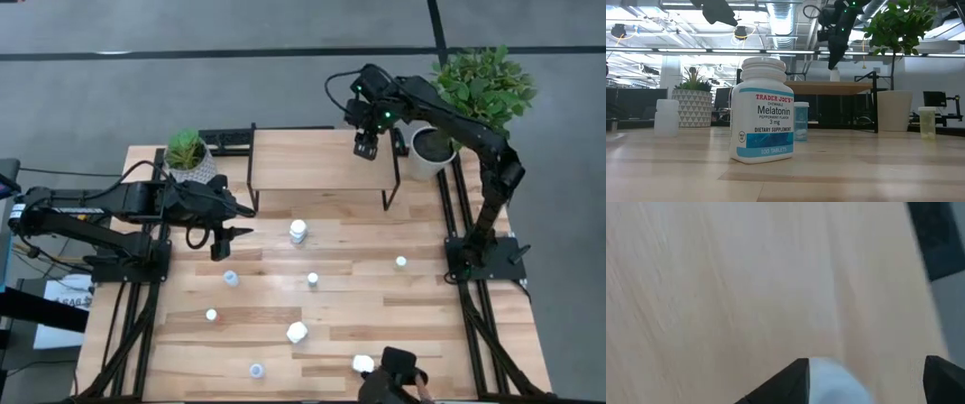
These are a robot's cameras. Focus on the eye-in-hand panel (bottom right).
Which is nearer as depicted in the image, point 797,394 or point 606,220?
point 797,394

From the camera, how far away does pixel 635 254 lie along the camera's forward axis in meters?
0.181

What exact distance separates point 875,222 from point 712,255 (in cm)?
9.9

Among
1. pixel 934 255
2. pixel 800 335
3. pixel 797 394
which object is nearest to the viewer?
pixel 797 394

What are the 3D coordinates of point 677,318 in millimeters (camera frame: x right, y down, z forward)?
(-57, 9, 179)

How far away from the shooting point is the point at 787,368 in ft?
0.312

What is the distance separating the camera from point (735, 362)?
0.178 m

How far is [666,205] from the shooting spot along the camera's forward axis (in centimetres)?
18.4

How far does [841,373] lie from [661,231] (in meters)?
0.127

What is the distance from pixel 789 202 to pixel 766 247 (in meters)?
0.031

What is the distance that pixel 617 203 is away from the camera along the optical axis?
0.601ft

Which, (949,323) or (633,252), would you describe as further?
(949,323)

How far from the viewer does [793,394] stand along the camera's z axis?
7.9 cm

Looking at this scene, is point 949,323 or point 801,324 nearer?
point 801,324

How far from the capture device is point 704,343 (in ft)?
0.585

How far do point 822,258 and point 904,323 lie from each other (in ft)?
0.212

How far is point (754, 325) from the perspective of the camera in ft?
0.590

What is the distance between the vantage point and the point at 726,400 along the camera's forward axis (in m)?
0.176

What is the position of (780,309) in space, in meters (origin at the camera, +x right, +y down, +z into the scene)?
(-0.002, 0.004, 0.181)

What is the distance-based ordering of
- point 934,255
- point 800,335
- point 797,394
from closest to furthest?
point 797,394, point 800,335, point 934,255

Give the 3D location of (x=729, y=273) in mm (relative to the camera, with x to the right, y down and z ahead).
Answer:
(-30, -16, 182)

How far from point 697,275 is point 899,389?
13.6cm
